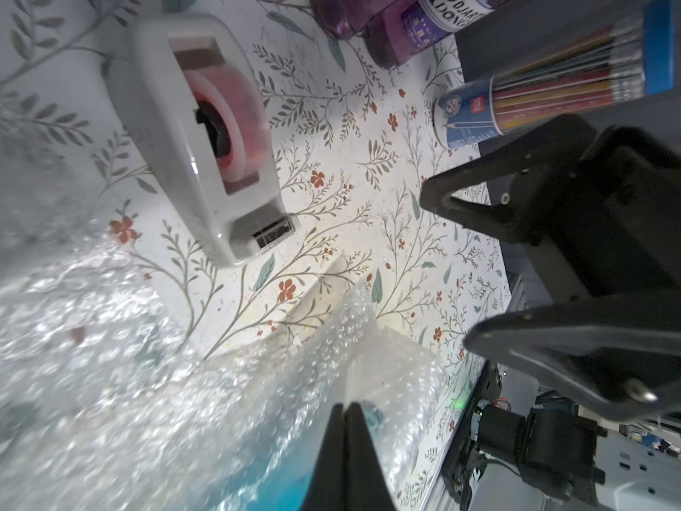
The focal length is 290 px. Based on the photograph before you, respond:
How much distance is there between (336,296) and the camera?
0.253 meters

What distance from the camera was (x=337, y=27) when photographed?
240mm

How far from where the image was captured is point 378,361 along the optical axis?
0.234 m

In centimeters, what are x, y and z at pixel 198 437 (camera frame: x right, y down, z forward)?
(-8.5, 10.3, 17.4)

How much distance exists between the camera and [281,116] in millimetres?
216

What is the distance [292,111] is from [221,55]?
87 mm

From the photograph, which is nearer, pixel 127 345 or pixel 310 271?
pixel 127 345

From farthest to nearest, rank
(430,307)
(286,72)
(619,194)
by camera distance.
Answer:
(430,307)
(286,72)
(619,194)

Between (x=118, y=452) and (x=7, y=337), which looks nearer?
(x=7, y=337)

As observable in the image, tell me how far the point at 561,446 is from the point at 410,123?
1.287ft

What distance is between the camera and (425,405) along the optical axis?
216 mm

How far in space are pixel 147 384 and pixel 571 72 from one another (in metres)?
0.405

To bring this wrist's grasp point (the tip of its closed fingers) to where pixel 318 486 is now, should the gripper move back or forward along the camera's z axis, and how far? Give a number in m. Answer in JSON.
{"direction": "back", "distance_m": 0.032}

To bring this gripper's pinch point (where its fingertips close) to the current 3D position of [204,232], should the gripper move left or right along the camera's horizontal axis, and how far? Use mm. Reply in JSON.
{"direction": "left", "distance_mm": 78}

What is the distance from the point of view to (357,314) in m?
0.262

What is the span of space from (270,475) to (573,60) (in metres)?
0.416

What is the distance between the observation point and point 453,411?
39.7cm

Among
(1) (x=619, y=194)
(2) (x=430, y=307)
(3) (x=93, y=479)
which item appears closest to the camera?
(1) (x=619, y=194)

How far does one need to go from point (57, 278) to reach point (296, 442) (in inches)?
7.14

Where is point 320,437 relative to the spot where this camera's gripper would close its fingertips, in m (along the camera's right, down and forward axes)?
(-0.018, 0.089, 0.140)

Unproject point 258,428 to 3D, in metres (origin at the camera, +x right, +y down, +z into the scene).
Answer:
(-0.057, 0.113, 0.201)

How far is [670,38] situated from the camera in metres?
0.217

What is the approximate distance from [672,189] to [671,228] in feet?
0.041

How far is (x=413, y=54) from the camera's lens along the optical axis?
0.272 meters

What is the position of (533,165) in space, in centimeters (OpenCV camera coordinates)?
(8.3, -3.6, 12.3)

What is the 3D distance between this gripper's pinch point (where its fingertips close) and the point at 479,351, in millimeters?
53
